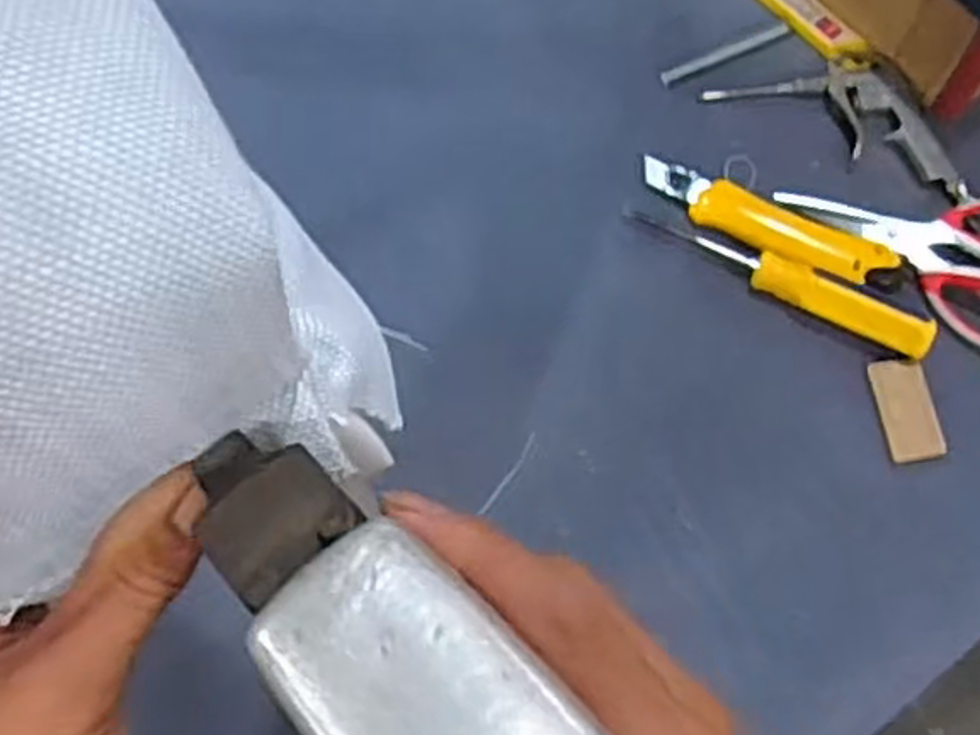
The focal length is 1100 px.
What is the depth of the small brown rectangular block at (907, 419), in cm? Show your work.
Opposite edges: (892, 360), (921, 462)
True size parallel to the image plane ≈ 6.4 cm
Size in pixels = sqrt((921 - 892)^2 + (462 - 360)^2) = 106 px
Depth = focal length * true size / size in pixels = 1100 * 6.4 / 106 = 66.4 cm
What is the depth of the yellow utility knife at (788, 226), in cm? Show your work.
Opposite edges: (643, 170), (905, 275)
True size parallel to the image plane ≈ 18.0 cm
Size in pixels = sqrt((905 - 643)^2 + (275 - 170)^2) = 282 px
Depth = focal length * true size / size in pixels = 1100 * 18.0 / 282 = 70.2 cm
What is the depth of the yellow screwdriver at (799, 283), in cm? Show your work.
Opposite edges: (626, 216), (932, 343)
True size parallel to the image plane ≈ 20.5 cm
Size in pixels = sqrt((932 - 626)^2 + (343 - 216)^2) = 331 px
Depth = focal length * true size / size in pixels = 1100 * 20.5 / 331 = 68.1 cm
